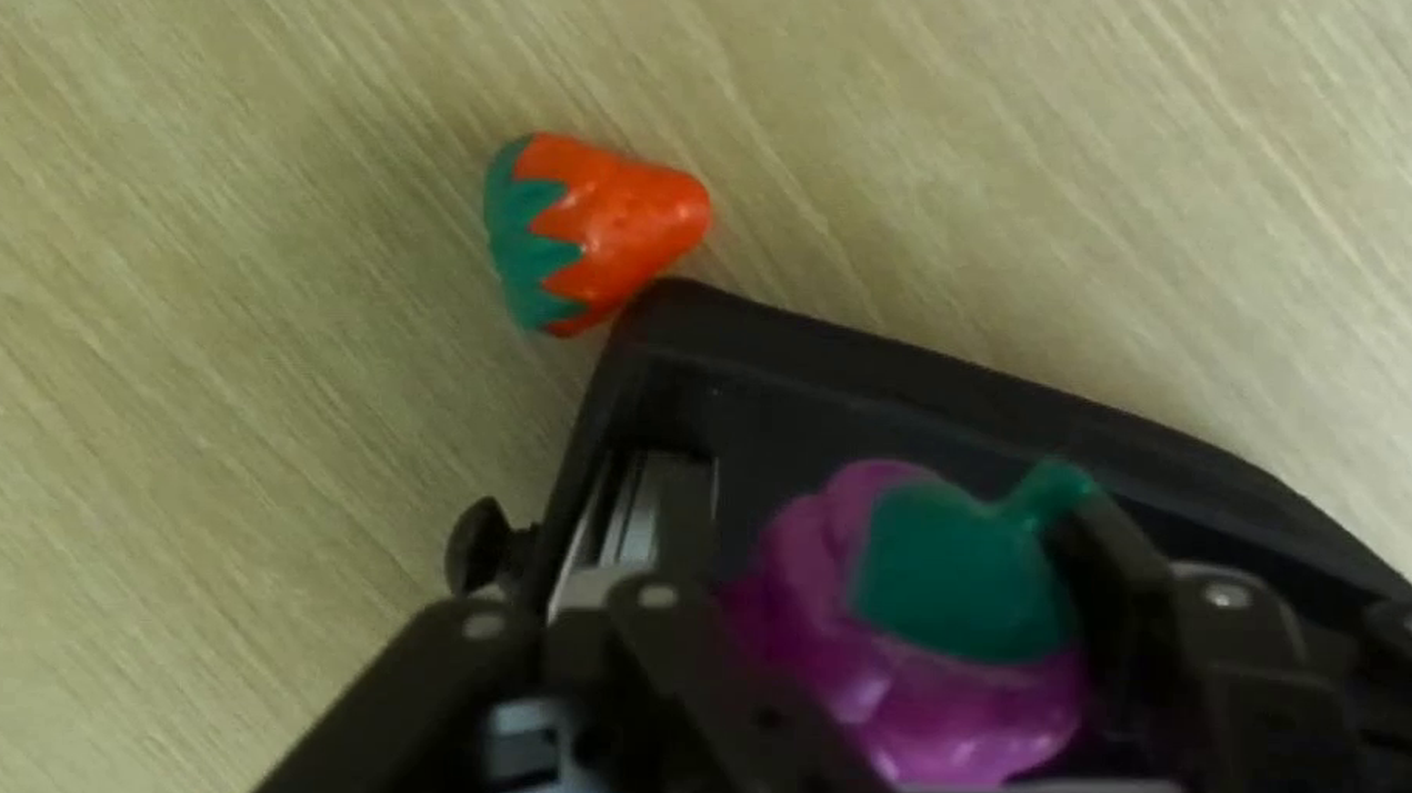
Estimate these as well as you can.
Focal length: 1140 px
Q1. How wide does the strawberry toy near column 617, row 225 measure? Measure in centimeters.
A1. Looks like 4.1cm.

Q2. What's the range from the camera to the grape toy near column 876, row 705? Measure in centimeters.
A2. That's 13.2cm.

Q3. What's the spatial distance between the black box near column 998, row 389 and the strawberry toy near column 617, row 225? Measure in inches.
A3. Close to 3.8in.

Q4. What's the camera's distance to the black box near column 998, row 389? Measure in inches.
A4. 10.3in from the camera.

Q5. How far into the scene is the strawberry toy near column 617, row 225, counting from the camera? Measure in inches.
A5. Estimated at 9.3in.

